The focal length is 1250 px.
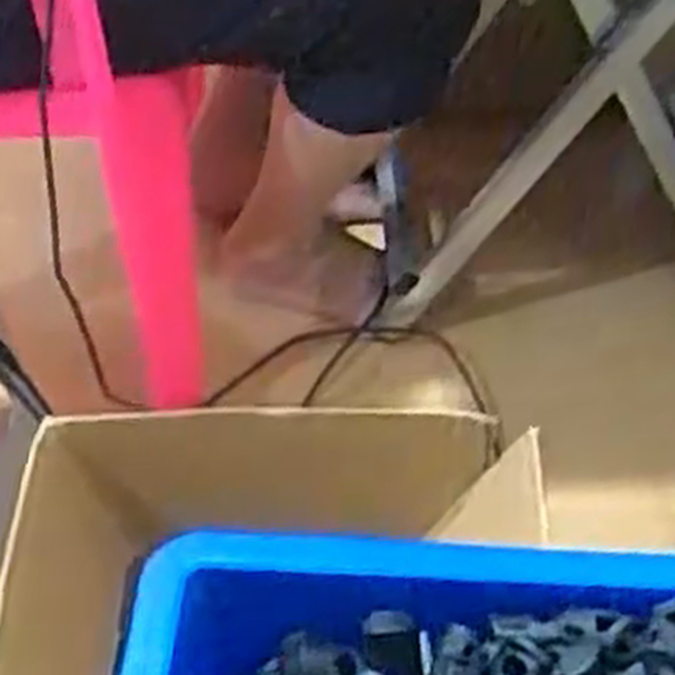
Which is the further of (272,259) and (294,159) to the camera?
(272,259)

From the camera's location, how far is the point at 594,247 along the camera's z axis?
123.0cm

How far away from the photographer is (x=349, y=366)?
1.191 meters

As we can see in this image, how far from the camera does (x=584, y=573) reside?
1.099 ft

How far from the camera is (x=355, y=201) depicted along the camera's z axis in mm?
1309

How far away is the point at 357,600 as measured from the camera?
33.8cm

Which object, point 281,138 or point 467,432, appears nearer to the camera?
point 467,432

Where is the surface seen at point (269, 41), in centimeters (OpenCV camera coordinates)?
(-5.1, -22.1, 92.1)

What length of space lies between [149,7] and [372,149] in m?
0.234

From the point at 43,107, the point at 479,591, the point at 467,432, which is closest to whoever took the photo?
the point at 479,591

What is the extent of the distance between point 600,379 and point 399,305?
0.752 feet

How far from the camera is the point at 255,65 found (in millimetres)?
949

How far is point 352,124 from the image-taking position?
3.324ft

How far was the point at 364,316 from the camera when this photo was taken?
124.0cm

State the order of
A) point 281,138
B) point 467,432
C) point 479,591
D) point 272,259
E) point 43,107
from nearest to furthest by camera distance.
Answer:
point 479,591 < point 467,432 < point 43,107 < point 281,138 < point 272,259

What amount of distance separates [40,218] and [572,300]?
23.05 inches

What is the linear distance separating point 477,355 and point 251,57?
17.92 inches

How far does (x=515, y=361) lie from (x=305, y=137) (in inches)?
14.37

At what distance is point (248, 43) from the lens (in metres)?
0.922

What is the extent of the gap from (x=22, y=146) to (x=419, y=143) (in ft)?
1.435

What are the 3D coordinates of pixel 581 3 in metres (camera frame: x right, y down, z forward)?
(0.241, -0.330, 1.222)

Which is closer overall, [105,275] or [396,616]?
[396,616]

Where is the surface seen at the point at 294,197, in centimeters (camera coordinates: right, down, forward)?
(-3.9, -12.7, 112.1)
